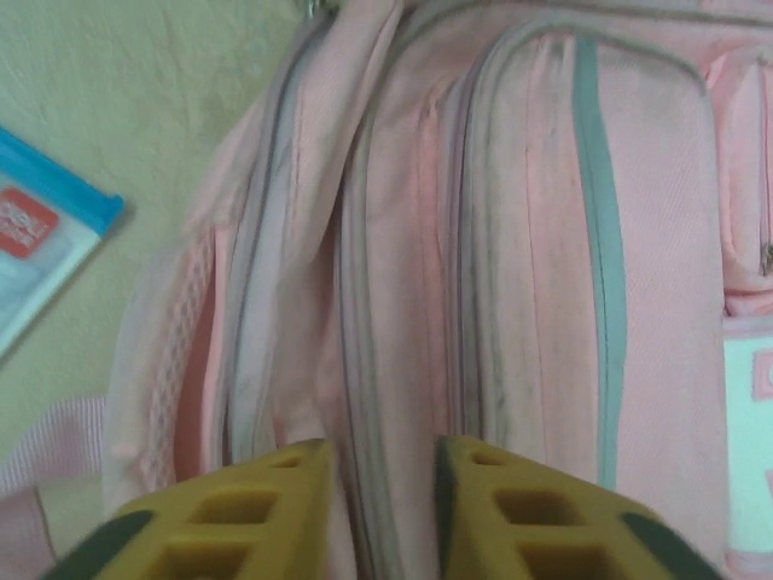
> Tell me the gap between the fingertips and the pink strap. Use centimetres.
12.2
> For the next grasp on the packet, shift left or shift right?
left
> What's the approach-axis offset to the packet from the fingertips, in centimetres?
8.0
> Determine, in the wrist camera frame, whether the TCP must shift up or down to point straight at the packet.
up
